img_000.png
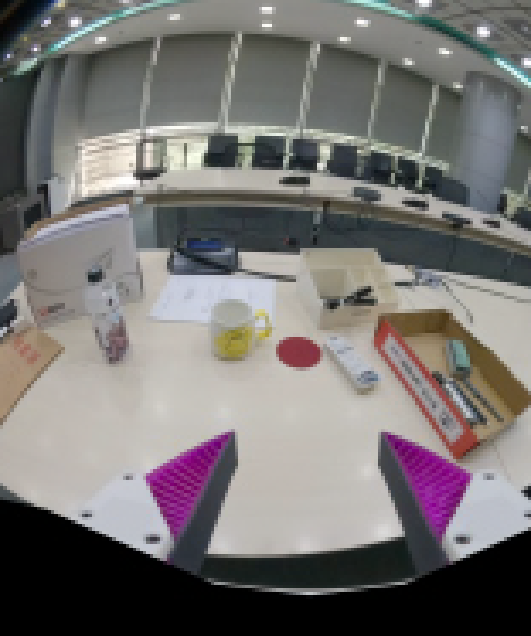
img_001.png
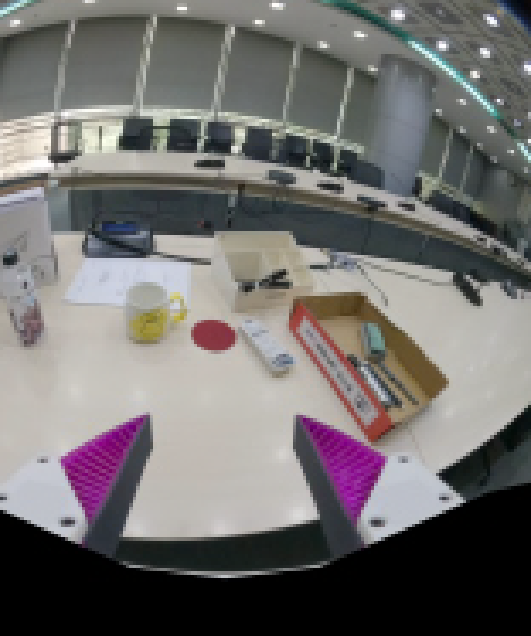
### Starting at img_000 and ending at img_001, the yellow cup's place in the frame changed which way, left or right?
Left.

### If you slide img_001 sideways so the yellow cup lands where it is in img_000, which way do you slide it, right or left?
Right.

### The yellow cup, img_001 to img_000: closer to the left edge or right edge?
Right edge.

